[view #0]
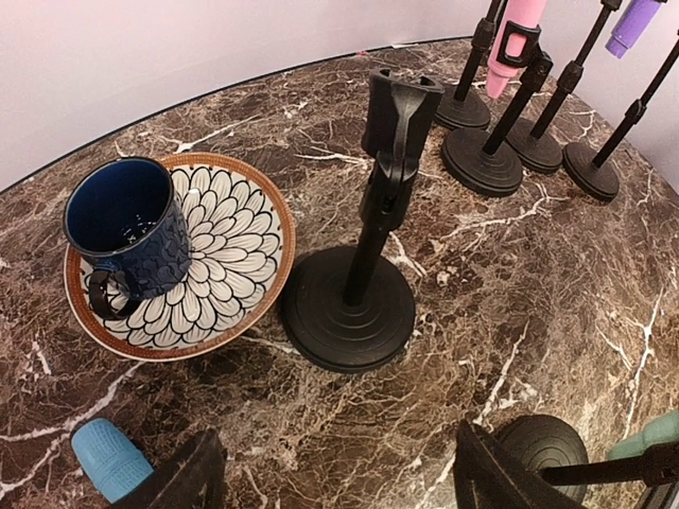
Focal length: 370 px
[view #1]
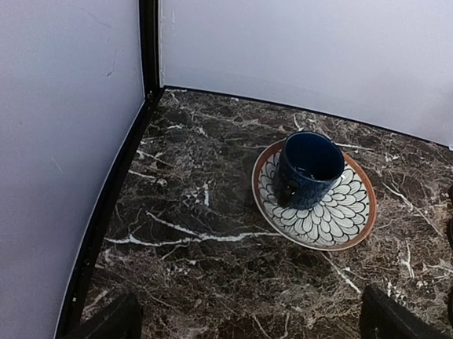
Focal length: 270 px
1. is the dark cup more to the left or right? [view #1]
right
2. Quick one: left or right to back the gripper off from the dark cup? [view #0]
right
